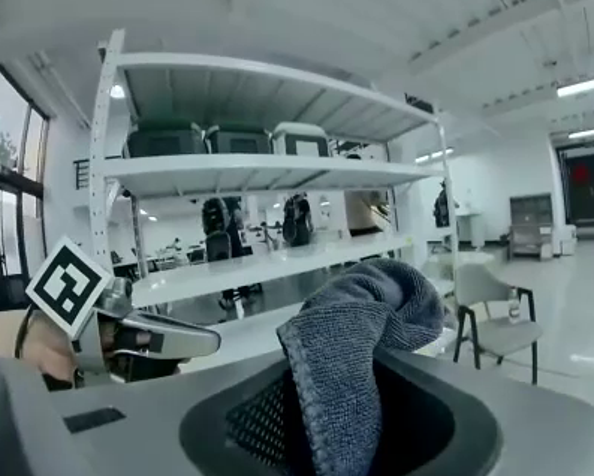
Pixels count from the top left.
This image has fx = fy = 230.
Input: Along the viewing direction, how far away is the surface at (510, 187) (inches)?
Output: Roughly 122.0 in
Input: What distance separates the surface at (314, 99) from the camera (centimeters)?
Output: Roughly 109.8 cm
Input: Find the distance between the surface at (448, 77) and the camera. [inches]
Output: Roughly 80.7 in
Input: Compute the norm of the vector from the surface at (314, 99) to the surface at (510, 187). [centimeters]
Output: Roughly 446.8 cm
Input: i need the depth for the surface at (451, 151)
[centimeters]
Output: Roughly 410.9 cm
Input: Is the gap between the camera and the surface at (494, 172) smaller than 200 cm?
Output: No
